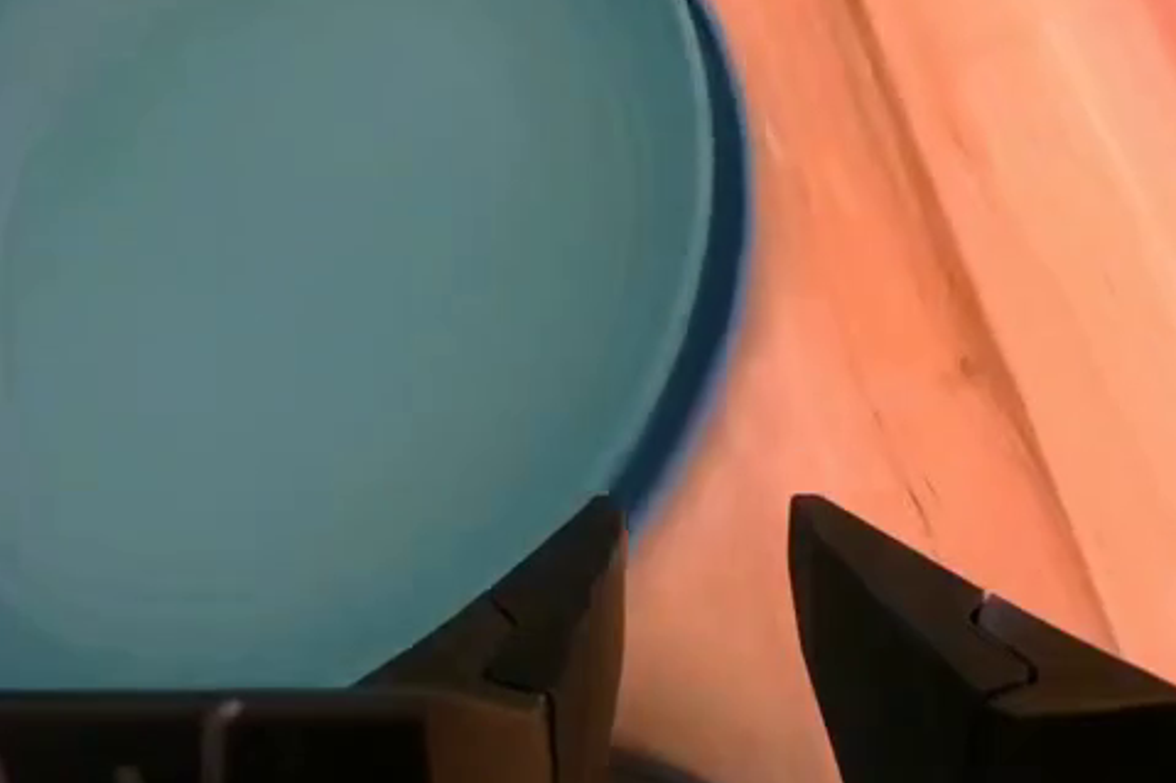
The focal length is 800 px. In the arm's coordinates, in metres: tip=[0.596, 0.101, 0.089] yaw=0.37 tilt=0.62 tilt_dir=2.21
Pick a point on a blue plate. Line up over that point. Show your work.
Blue plate: pixel (698, 337)
Spot straight below the gripper: (752, 546)
Gap right in the image: about -0.011 m
Gap up in the image: about 0.049 m
Image right, in the arm's axes = (cos(yaw), sin(yaw)) = (cos(0.37), sin(0.37)) = (0.932, 0.362)
Image up, in the arm's axes = (-sin(yaw), cos(yaw)) = (-0.362, 0.932)
Move = gap right * image right + gap up * image up = -0.011 * (0.932, 0.362) + 0.049 * (-0.362, 0.932) = (-0.028, 0.042) m
New position = tip + move = (0.596, 0.101) + (-0.028, 0.042) = (0.568, 0.143) m
Length of the move = sqrt((-0.028)^2 + 0.042^2) = 0.050 m
Lined up before the move (within 0.02 m)? 0.050 >= 0.02, so no
